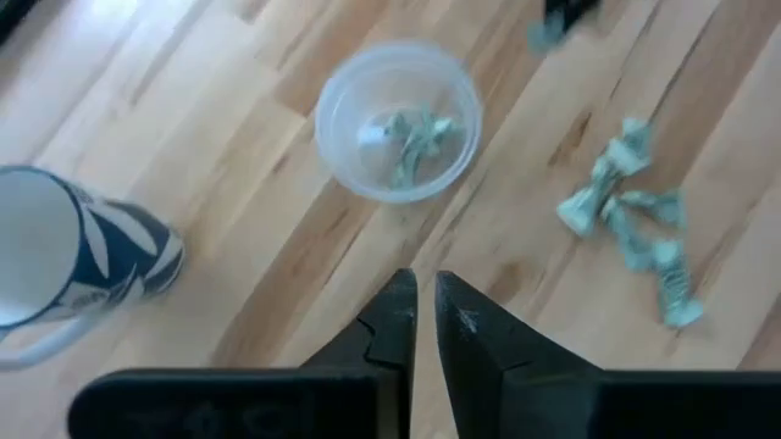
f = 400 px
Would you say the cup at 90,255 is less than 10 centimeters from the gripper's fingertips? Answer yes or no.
No.

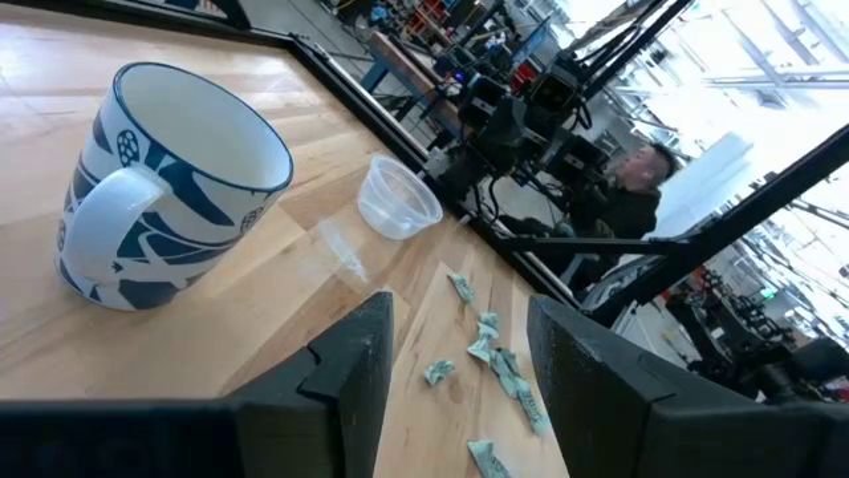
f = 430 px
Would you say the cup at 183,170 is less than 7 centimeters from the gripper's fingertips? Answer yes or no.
No.

